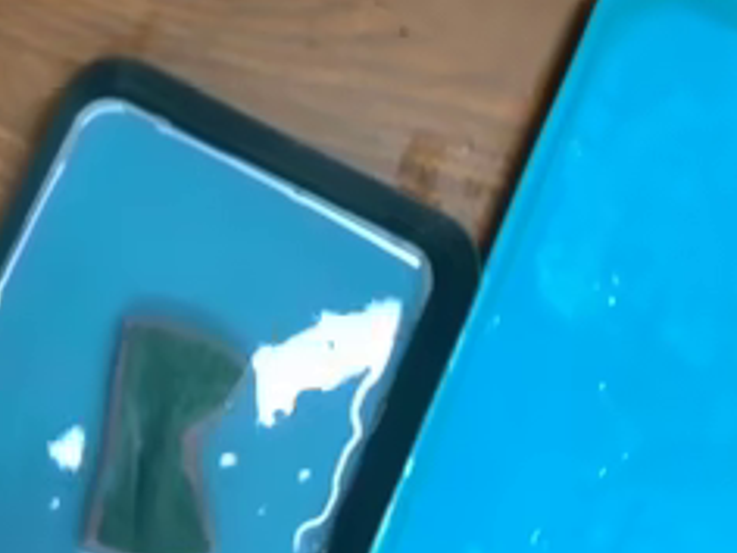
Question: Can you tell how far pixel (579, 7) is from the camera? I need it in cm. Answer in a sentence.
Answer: I'd estimate 51.3 cm.

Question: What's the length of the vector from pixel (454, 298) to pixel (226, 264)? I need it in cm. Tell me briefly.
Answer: ~10.2 cm

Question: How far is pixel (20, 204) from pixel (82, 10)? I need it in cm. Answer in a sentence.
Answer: My estimate is 9.4 cm.

